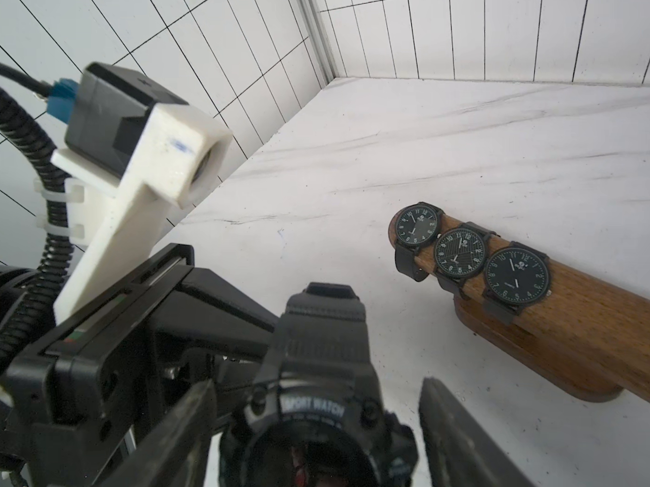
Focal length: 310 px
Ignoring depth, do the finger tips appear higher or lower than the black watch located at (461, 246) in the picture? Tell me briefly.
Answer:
The finger tips are lower in the picture.
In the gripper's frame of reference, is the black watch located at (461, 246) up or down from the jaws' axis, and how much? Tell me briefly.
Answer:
It's 4.3 centimetres down in the gripper's frame.
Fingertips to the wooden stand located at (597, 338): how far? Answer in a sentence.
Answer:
The fingertips are 20.1 centimetres from the wooden stand located at (597, 338).
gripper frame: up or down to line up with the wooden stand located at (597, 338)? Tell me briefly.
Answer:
It's down.
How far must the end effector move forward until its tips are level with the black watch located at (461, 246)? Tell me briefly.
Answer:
15.8 centimetres in the pointing direction.
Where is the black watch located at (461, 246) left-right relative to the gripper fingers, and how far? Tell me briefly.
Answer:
Should be 11.9 centimetres to the right.
